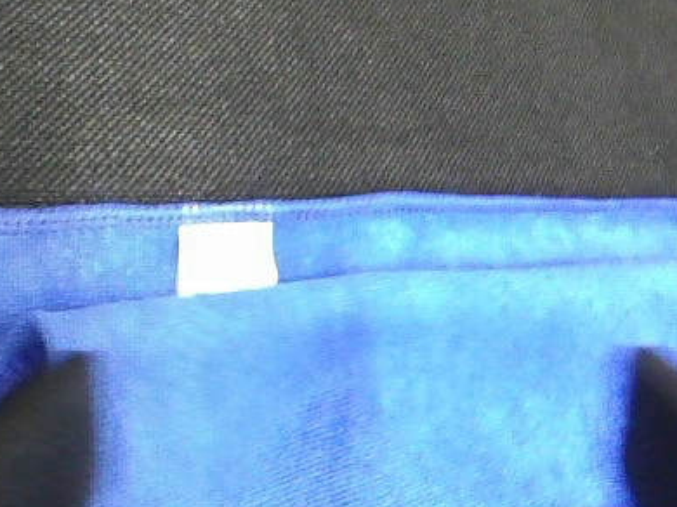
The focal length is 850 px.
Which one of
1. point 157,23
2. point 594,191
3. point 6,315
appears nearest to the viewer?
point 6,315

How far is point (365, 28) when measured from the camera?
26.1cm

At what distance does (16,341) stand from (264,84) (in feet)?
0.323

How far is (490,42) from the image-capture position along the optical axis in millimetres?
283

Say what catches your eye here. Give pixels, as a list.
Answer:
- towel (467, 381)

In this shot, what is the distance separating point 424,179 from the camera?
9.86 inches

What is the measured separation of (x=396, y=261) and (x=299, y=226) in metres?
0.030

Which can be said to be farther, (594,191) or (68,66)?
(594,191)

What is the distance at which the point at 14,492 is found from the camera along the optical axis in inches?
3.88

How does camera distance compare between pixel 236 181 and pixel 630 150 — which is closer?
pixel 236 181

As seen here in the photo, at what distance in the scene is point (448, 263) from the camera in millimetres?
247

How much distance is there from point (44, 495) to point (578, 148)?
8.89 inches

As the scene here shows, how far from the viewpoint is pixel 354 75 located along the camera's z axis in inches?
10.04

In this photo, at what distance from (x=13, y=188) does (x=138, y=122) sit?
0.035 m

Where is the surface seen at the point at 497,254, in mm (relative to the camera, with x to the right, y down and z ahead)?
(48, 0, 256)

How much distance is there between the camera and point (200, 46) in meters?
0.231

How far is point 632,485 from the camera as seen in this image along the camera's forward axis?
0.122m

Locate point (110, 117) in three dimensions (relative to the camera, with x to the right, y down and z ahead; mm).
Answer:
(-55, -33, 208)
